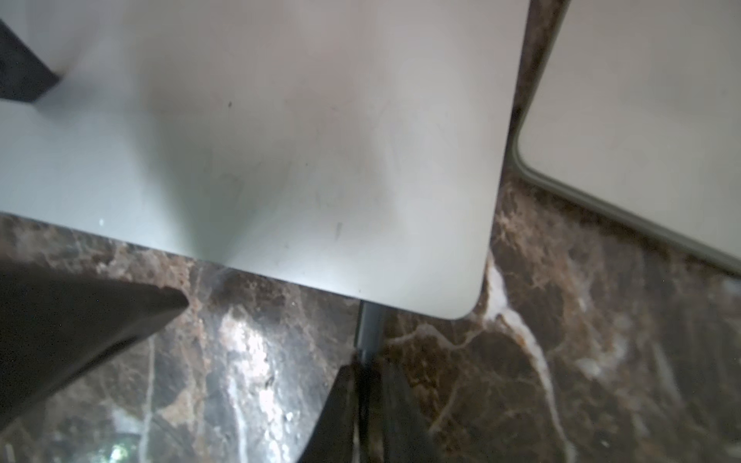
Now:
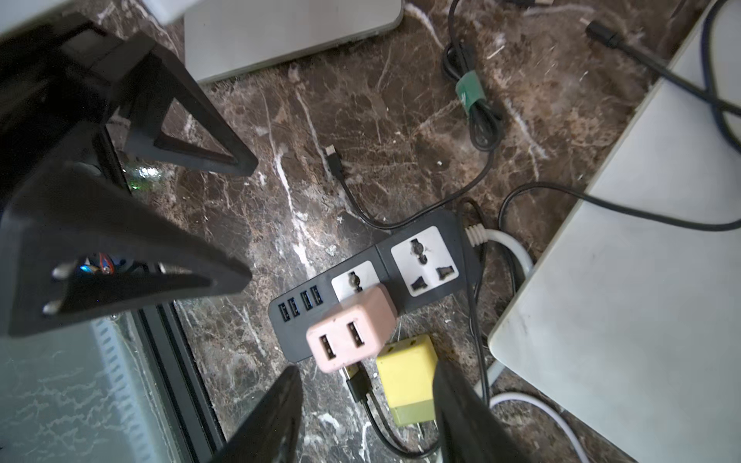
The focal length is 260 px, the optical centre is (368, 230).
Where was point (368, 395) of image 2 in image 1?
out of view
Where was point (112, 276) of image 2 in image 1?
moved
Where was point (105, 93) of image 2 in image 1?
moved
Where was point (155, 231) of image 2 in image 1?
moved
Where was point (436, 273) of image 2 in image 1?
out of view
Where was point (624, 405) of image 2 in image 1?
out of view
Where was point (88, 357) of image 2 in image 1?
out of view
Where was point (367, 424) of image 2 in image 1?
out of view
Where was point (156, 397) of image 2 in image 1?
out of view
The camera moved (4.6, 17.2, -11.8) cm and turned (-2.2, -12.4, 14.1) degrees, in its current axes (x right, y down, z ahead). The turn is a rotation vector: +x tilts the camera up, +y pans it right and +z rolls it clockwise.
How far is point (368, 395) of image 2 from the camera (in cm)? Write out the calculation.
In image 1: out of view, so can't triangulate
Depth ≈ 21.3 cm
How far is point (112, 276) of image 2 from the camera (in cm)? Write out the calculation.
In image 1: it moved, so can't triangulate
Depth ≈ 11.1 cm
